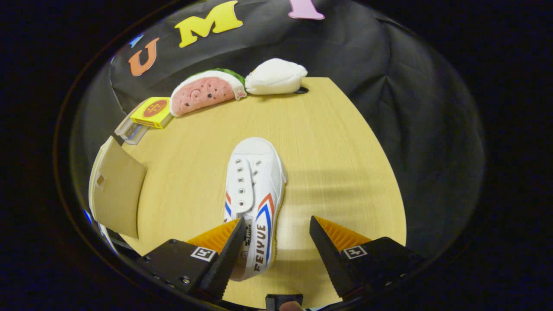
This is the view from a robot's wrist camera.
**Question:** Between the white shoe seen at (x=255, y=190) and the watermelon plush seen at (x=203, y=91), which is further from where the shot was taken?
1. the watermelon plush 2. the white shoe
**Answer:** 1

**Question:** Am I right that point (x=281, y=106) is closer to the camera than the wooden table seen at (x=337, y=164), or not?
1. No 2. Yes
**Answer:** 1

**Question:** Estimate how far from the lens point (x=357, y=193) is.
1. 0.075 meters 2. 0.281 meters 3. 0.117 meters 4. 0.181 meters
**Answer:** 4

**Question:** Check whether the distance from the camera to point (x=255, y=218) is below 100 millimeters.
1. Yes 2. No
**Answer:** 2

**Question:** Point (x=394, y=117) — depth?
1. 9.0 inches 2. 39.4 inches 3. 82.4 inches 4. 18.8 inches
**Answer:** 4

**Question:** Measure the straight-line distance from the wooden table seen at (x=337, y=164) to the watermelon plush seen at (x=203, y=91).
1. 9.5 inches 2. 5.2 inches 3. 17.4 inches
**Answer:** 3

